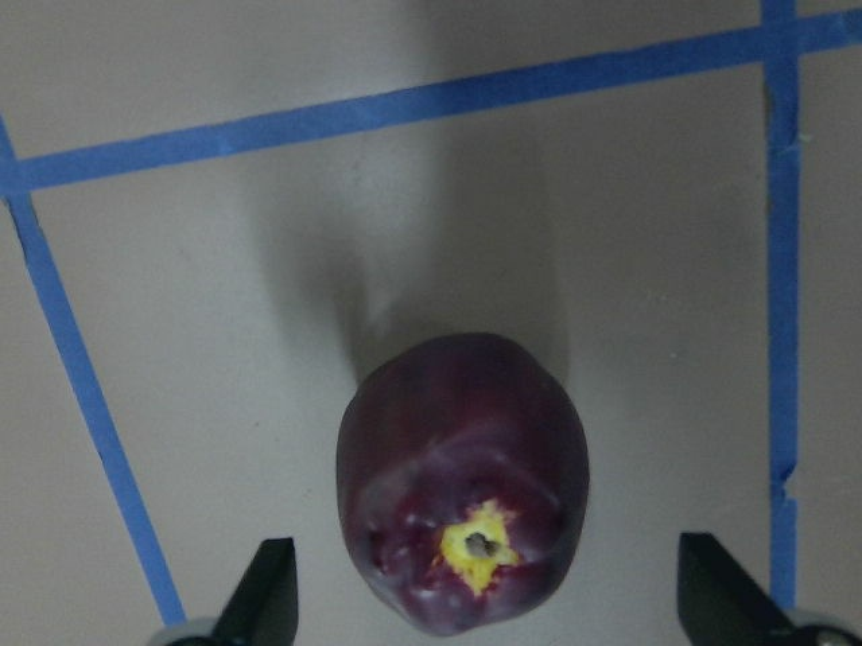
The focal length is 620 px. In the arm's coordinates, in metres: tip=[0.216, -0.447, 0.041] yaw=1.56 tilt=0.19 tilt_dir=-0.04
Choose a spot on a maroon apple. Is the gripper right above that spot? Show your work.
Maroon apple: at (462, 467)
Where the gripper would land: (483, 549)
Error right in the picture ≈ -0.005 m
Error up in the picture ≈ 0.034 m
Picture right, in the arm's axes = (cos(yaw), sin(yaw)) = (cos(1.56), sin(1.56)) = (0.011, 1.000)
Picture up, in the arm's axes = (-sin(yaw), cos(yaw)) = (-1.000, 0.011)
Move = error right · picture right + error up · picture up = -0.005 · (0.011, 1.000) + 0.034 · (-1.000, 0.011) = (-0.034, -0.005) m
New position = tip + move = (0.216, -0.447) + (-0.034, -0.005) = (0.182, -0.452) m
Length of the move = √((-0.034)² + (-0.005)²) = 0.034 m
Lined up (within 0.02 m)? 0.034 ≥ 0.02, so no
